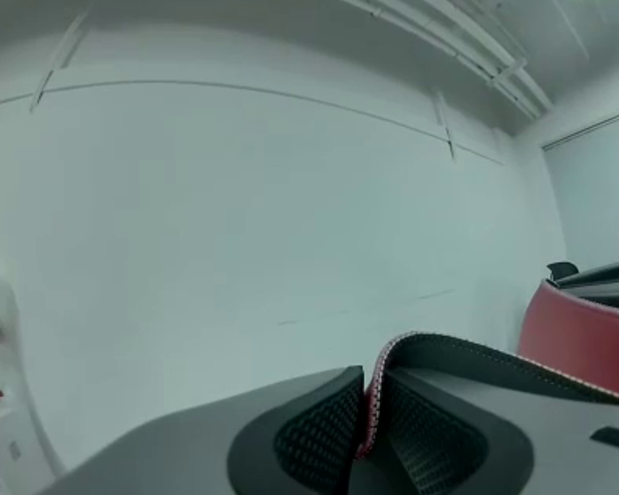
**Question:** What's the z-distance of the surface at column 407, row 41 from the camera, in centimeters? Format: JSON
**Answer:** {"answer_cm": 150.0}

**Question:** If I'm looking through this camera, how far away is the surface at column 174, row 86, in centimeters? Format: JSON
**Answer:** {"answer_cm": 90.7}

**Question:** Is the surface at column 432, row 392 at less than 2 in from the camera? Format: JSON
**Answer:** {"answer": false}

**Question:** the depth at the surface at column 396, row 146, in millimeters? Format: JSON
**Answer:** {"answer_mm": 1220}

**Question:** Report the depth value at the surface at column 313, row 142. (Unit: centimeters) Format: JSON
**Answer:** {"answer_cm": 106.3}

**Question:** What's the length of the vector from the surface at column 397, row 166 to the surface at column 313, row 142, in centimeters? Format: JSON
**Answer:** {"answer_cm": 48.4}

